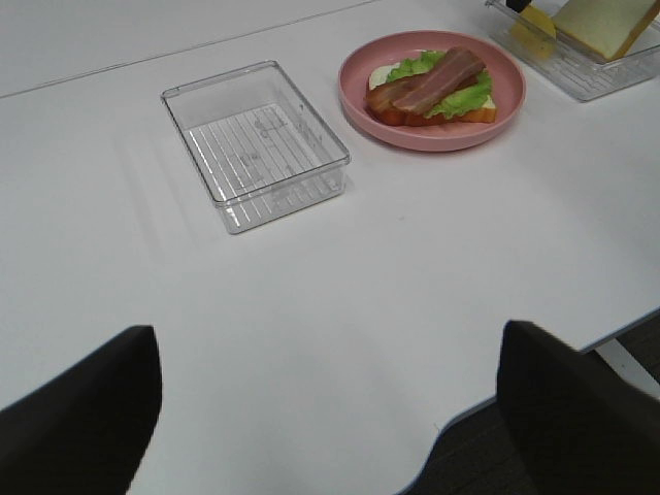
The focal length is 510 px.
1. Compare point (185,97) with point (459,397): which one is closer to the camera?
Comparing point (185,97) and point (459,397), the smaller distance from the camera belongs to point (459,397).
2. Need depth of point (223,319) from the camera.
In this image, the depth of point (223,319) is roughly 413 mm.
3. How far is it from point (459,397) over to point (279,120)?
The straight-line distance between point (459,397) and point (279,120) is 359 mm.
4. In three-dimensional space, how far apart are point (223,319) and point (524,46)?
The real-world distance between point (223,319) and point (524,46) is approximately 503 mm.
